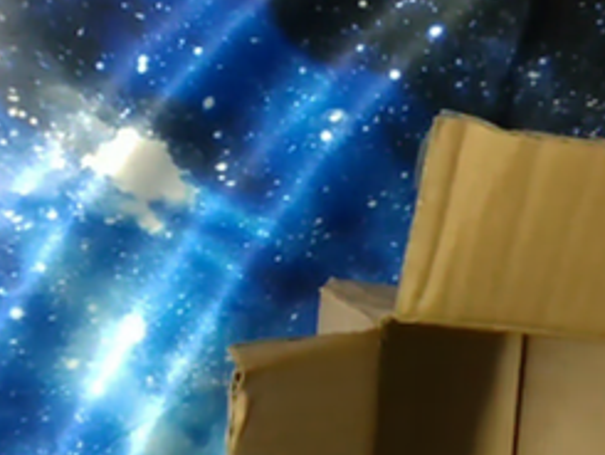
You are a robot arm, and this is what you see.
From where the picture was taken, the point at [529, 359] is about 37.6 cm away.
The point at [448, 97] is at a depth of 42.8 cm.
Measured from the camera, the point at [376, 352] is 29.3 cm away.
Seen from the camera, the point at [45, 45] lies at a depth of 42.1 cm.
Checking the point at [406, 216] against the point at [344, 362], the one with less depth is the point at [344, 362].
From the point at [376, 352] to the point at [529, 359] it is 10.0 cm.
Along the camera's viewing axis, the point at [564, 152] is 27.3 cm out.
The segment joining the point at [45, 45] and the point at [406, 216] has a length of 15.2 cm.
